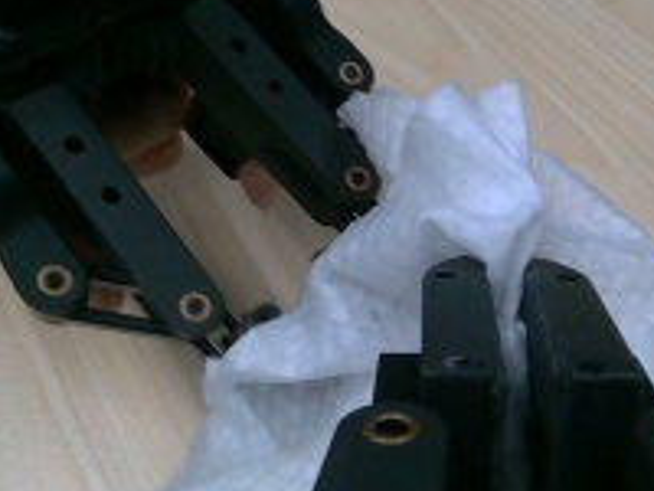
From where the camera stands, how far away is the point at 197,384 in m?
0.193

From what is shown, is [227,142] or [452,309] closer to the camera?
[452,309]

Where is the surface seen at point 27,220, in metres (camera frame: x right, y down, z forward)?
(-0.048, -0.004, 0.125)

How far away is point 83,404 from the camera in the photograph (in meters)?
0.194

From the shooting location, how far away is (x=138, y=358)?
0.200 meters

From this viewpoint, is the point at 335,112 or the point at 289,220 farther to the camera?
the point at 289,220

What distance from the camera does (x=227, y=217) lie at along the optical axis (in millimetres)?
229

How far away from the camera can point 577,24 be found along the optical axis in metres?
0.274

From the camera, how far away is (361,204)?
0.143m

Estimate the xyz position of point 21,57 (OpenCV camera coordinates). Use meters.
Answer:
(-0.049, -0.031, 0.126)

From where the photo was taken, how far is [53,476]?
182 mm

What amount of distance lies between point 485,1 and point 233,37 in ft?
0.593

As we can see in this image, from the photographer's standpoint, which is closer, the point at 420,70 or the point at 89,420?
the point at 89,420

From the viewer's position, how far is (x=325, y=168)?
14.2 cm

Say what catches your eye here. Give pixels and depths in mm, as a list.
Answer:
- wipe [456,171]: 107 mm

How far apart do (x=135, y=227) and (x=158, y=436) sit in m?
0.078
